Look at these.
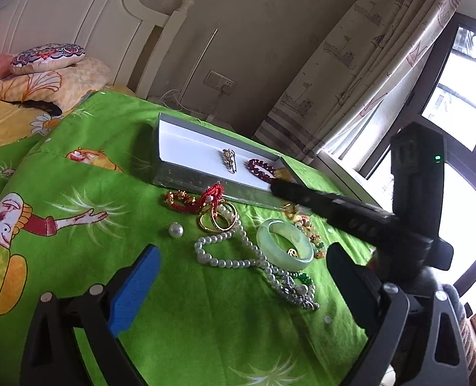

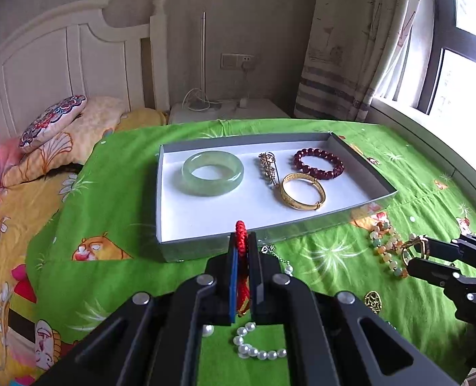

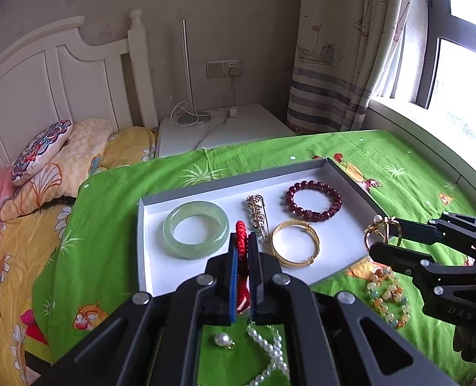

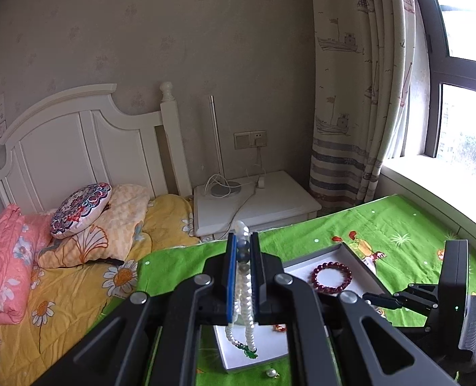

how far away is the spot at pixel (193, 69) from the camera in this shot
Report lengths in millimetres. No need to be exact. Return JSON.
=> {"answer_mm": 850}
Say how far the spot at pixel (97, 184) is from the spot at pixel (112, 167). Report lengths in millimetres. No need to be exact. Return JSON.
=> {"answer_mm": 139}
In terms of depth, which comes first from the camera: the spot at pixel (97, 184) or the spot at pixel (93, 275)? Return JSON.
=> {"answer": "spot at pixel (93, 275)"}
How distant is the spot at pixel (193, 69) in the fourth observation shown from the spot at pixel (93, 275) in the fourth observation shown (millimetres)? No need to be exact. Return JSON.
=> {"answer_mm": 989}
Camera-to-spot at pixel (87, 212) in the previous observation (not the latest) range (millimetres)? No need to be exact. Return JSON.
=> {"answer_mm": 273}
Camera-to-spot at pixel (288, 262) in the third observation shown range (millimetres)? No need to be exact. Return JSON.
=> {"answer_mm": 204}
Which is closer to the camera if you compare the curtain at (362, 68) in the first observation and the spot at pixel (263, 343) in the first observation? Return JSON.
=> {"answer": "spot at pixel (263, 343) in the first observation"}
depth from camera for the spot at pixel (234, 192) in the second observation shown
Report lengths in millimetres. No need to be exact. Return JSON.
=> {"answer_mm": 249}
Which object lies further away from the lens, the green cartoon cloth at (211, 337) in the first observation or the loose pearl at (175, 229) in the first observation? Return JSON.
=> {"answer": "loose pearl"}
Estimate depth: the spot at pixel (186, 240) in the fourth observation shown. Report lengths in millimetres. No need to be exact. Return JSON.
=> {"answer_mm": 755}
